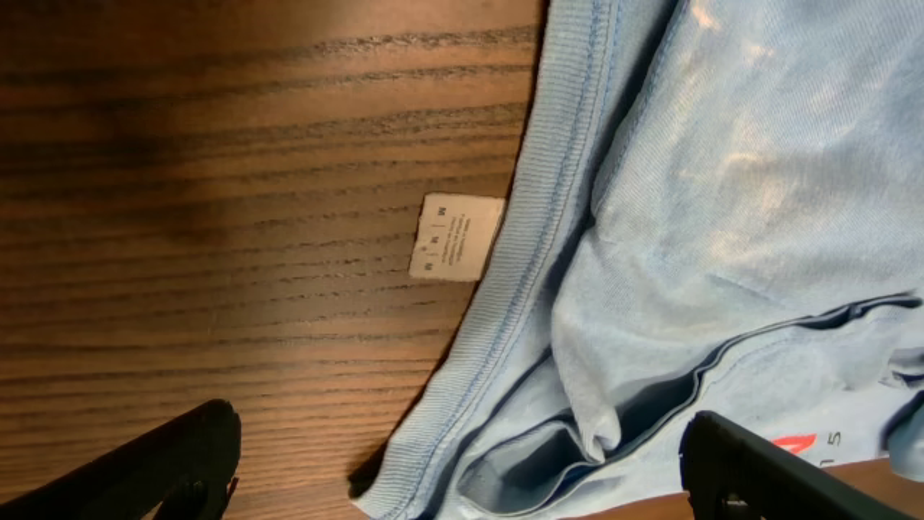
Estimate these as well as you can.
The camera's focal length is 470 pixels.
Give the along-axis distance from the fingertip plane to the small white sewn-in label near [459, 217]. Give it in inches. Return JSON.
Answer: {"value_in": 2.1}
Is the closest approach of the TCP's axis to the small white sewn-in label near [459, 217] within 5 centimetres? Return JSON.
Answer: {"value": true}
